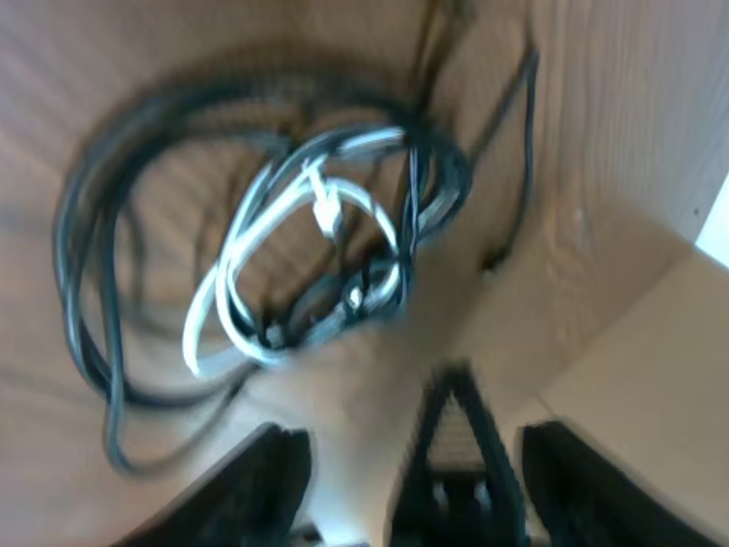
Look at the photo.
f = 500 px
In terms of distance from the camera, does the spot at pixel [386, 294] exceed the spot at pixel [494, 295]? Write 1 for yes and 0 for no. 0
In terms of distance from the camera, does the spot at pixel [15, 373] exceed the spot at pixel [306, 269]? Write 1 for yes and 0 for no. 0
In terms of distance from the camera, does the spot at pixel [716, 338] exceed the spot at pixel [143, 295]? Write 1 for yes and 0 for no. 1
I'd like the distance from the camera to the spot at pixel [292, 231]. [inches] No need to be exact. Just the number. 9
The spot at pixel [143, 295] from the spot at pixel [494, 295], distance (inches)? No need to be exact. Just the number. 12
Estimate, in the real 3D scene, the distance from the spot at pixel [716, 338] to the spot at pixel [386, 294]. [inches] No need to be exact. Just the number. 32
